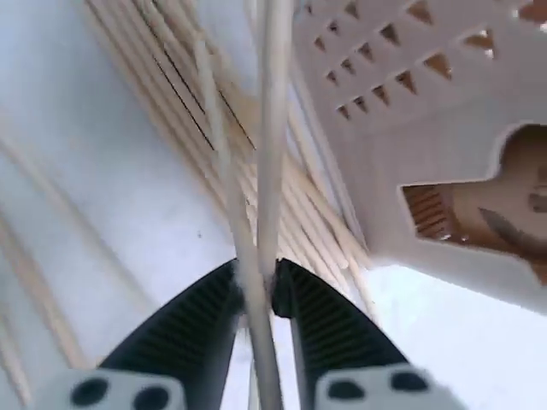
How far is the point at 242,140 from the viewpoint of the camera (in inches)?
7.51

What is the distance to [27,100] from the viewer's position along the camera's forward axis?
6.66 inches

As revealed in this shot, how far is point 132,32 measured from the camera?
17.9 cm

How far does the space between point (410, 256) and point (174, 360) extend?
0.122 m

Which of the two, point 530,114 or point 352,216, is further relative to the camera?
point 352,216

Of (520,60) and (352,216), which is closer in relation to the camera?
(520,60)

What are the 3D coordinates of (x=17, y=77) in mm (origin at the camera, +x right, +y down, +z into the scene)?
(-115, -56, 167)

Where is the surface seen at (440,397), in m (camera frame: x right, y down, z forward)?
(0.030, 0.036, 0.072)

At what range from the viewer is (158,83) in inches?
7.18

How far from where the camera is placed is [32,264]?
0.171m

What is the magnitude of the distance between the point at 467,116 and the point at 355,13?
0.192 feet

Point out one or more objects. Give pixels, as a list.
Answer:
- basket [410, 189]

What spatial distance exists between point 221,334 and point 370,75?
0.353 ft

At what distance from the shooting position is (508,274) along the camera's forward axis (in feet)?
0.407

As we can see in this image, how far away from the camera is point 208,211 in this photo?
19.2cm

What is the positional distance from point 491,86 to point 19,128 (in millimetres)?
183

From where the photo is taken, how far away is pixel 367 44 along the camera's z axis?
0.462ft

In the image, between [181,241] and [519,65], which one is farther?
[181,241]
